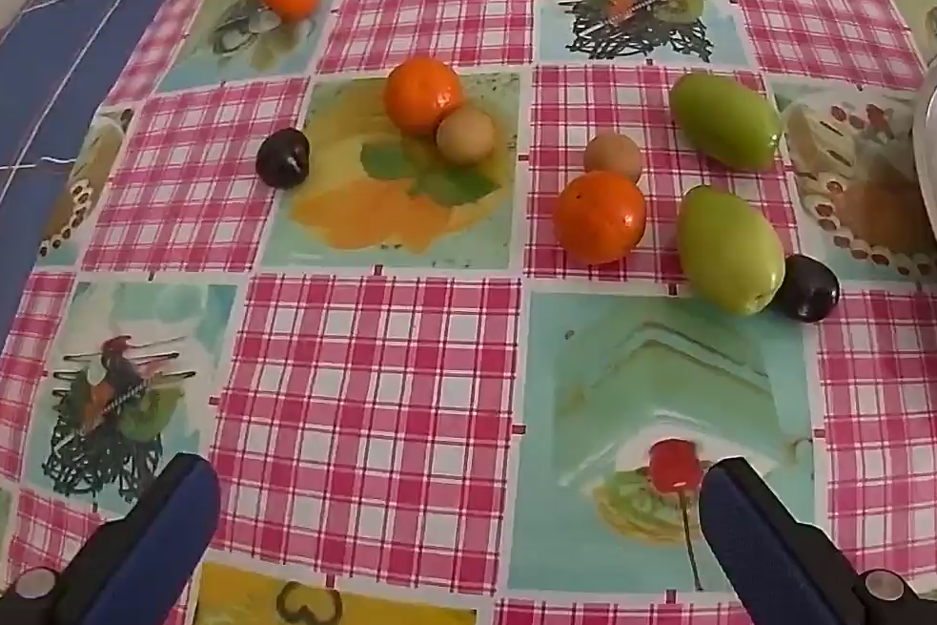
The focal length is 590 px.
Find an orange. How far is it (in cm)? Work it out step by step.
Position in the image: (601, 212)
Opposite edges: (599, 171), (599, 264)
Size in pixels = 264 - 171 = 93 px
True size ~ 3.6 cm
Depth = focal length * true size / size in pixels = 590 * 3.6 / 93 = 22.8 cm
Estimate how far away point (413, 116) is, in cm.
25.7
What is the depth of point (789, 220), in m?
0.229
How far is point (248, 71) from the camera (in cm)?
32.5
